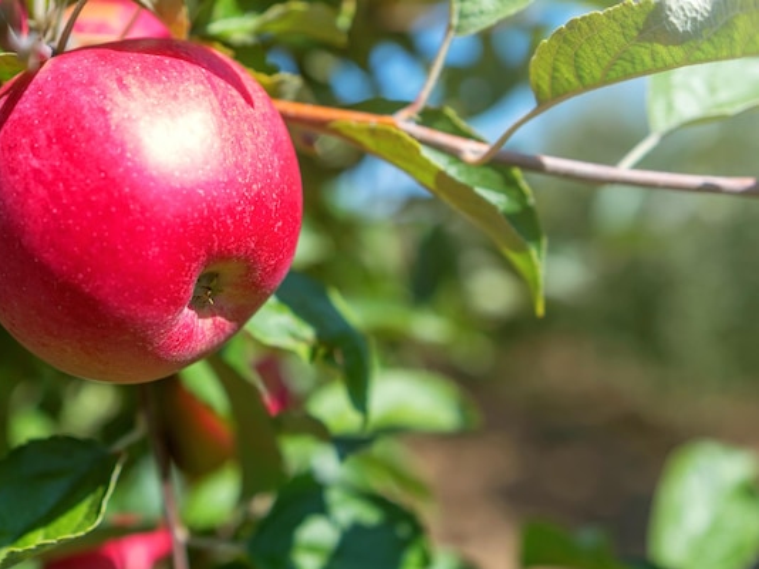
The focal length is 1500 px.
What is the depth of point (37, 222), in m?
0.308
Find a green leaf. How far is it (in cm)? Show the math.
Location: (466, 189)
Opposite edges: (338, 121), (543, 252)
Size in pixels = sqrt((543 - 338)^2 + (252 - 121)^2) = 243 px
Actual size ≈ 5.9 cm
Depth = focal length * actual size / size in pixels = 1500 * 5.9 / 243 = 36.4 cm
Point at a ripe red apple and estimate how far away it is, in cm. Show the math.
Location: (128, 205)
Opposite edges: (6, 327), (253, 80)
Size in pixels = sqrt((253 - 6)^2 + (327 - 80)^2) = 349 px
Actual size ≈ 7.3 cm
Depth = focal length * actual size / size in pixels = 1500 * 7.3 / 349 = 31.4 cm
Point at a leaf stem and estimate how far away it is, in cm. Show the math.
Location: (432, 71)
Opposite edges: (410, 118), (455, 10)
Size in pixels = sqrt((455 - 410)^2 + (118 - 10)^2) = 117 px
Actual size ≈ 2.9 cm
Depth = focal length * actual size / size in pixels = 1500 * 2.9 / 117 = 37.2 cm
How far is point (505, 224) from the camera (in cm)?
35.9
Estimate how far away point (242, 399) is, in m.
0.441
